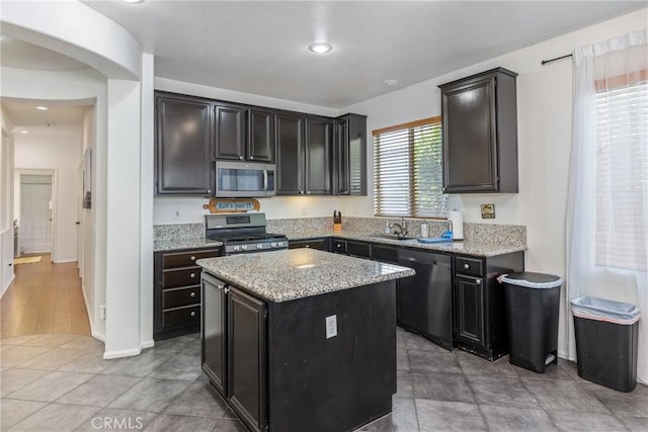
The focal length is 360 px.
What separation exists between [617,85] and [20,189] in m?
11.0

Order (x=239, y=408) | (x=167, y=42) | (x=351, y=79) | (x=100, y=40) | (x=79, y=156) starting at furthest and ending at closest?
(x=79, y=156)
(x=351, y=79)
(x=167, y=42)
(x=100, y=40)
(x=239, y=408)

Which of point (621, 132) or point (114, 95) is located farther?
point (114, 95)

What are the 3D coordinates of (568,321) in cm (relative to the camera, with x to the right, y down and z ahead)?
(201, 86, 299)

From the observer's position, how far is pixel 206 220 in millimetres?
4219

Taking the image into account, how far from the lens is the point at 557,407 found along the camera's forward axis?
7.58ft

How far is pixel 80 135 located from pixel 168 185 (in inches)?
196

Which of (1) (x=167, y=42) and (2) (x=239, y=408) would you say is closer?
(2) (x=239, y=408)

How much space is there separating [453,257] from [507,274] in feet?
1.47

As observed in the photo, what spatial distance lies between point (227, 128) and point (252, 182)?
655 mm

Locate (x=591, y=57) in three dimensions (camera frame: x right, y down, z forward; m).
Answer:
(2.05, -1.22, 2.79)

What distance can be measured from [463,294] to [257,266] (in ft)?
5.96

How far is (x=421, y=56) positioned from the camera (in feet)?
11.1

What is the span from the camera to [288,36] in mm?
2969

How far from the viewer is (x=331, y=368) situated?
1.96m

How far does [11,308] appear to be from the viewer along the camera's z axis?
4.53 m

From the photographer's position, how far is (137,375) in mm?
2785

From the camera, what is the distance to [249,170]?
13.7 feet

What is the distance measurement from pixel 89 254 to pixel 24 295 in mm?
1512

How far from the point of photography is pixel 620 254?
2.67m

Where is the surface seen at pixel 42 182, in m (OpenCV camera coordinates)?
(-6.93, -0.82, 8.94)

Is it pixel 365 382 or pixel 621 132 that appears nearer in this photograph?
pixel 365 382

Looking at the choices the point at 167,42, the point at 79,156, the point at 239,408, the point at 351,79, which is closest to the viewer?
the point at 239,408
